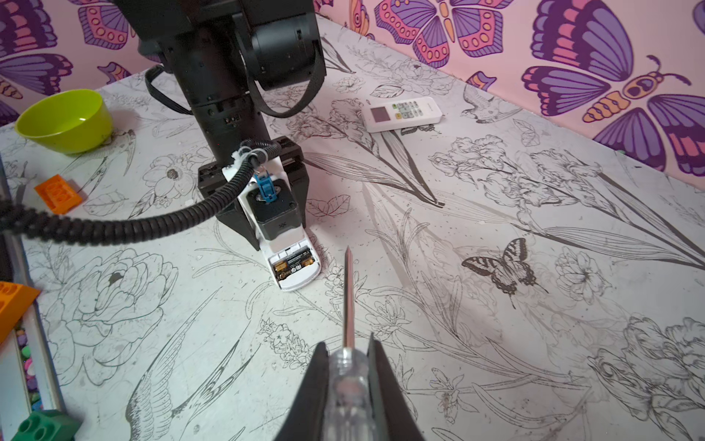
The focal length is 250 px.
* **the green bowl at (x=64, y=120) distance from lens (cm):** 41
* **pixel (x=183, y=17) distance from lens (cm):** 16
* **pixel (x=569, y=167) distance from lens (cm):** 38
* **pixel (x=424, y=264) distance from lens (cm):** 30
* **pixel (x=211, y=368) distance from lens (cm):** 24
